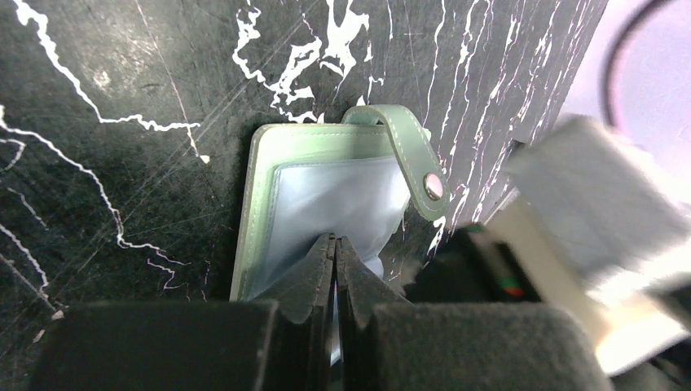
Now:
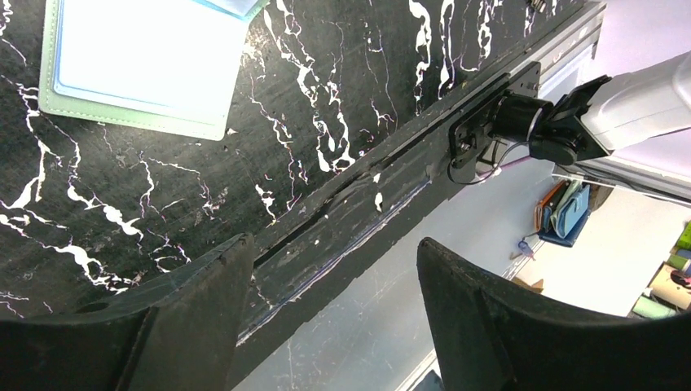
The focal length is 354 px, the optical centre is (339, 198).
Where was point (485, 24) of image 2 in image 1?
[481, 201]
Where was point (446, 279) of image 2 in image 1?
on the gripper
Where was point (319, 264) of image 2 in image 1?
out of view
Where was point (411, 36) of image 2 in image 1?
[427, 246]
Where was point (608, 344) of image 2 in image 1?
on the gripper
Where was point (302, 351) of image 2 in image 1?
out of view
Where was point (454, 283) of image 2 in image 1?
on the gripper
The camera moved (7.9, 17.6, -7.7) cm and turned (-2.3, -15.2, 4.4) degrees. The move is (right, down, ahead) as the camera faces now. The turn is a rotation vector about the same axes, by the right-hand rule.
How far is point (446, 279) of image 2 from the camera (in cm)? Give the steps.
Match in image 1: it moves with the camera, so can't triangulate
Estimated depth ≈ 11.0 cm
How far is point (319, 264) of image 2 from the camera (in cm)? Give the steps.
Match in image 1: out of view, so can't triangulate
Estimated depth ≈ 39.4 cm
